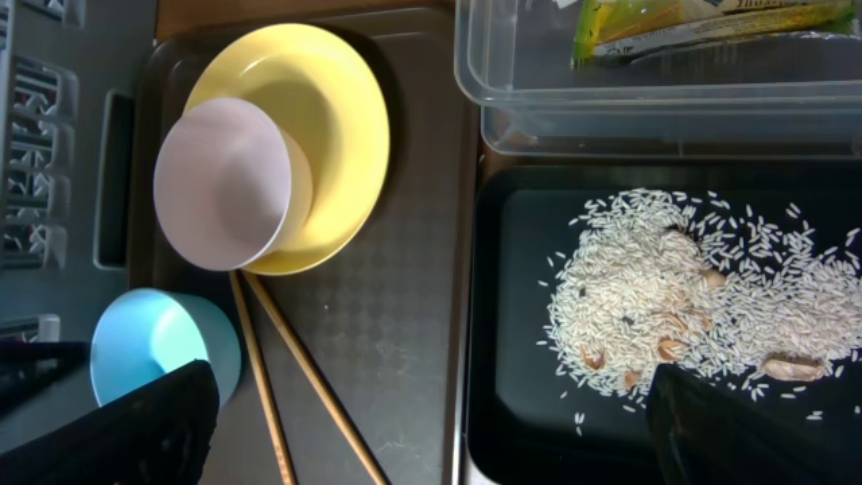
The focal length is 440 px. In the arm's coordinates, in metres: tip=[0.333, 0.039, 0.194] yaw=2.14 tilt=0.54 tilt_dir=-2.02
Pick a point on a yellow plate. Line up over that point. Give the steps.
Yellow plate: at (288, 68)
Going straight down, the gripper lands at: (520, 302)
Gap right in the picture ≈ -0.175 m
Gap up in the picture ≈ 0.174 m
Picture right, in the arm's axes = (cos(yaw), sin(yaw)) = (cos(2.14), sin(2.14)) = (-0.539, 0.842)
Picture up, in the arm's axes = (-sin(yaw), cos(yaw)) = (-0.842, -0.539)
Move = gap right · picture right + gap up · picture up = -0.175 · (-0.539, 0.842) + 0.174 · (-0.842, -0.539) = (-0.052, -0.241) m
Target = tip + move = (0.333, 0.039) + (-0.052, -0.241) = (0.281, -0.202) m
Length of the move = √((-0.052)² + (-0.241)²) = 0.247 m
Lined up already (within 0.02 m)? 0.247 ≥ 0.02, so no
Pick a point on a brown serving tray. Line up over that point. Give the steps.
Brown serving tray: at (375, 305)
Going straight down, the gripper lands at: (520, 302)
Gap right in the picture ≈ -0.104 m
Gap up in the picture ≈ -0.006 m
Picture right, in the arm's axes = (cos(yaw), sin(yaw)) = (cos(2.14), sin(2.14)) = (-0.539, 0.842)
Picture up, in the arm's axes = (-sin(yaw), cos(yaw)) = (-0.842, -0.539)
Move = gap right · picture right + gap up · picture up = -0.104 · (-0.539, 0.842) + (-0.006) · (-0.842, -0.539) = (0.061, -0.084) m
Target = tip + move = (0.333, 0.039) + (0.061, -0.084) = (0.394, -0.045) m
Length of the move = √(0.061² + (-0.084)²) = 0.104 m
Lined up already (within 0.02 m)? 0.104 ≥ 0.02, so no
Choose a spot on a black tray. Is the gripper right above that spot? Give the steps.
Black tray: at (528, 450)
Going straight down, the gripper lands at: (520, 302)
Gap right in the picture ≈ 0.006 m
Gap up in the picture ≈ -0.095 m
Picture right, in the arm's axes = (cos(yaw), sin(yaw)) = (cos(2.14), sin(2.14)) = (-0.539, 0.842)
Picture up, in the arm's axes = (-sin(yaw), cos(yaw)) = (-0.842, -0.539)
Move = gap right · picture right + gap up · picture up = 0.006 · (-0.539, 0.842) + (-0.095) · (-0.842, -0.539) = (0.077, 0.056) m
Target = tip + move = (0.333, 0.039) + (0.077, 0.056) = (0.410, 0.095) m
Length of the move = √(0.077² + 0.056²) = 0.095 m
Lined up (within 0.02 m)? 0.095 ≥ 0.02, so no
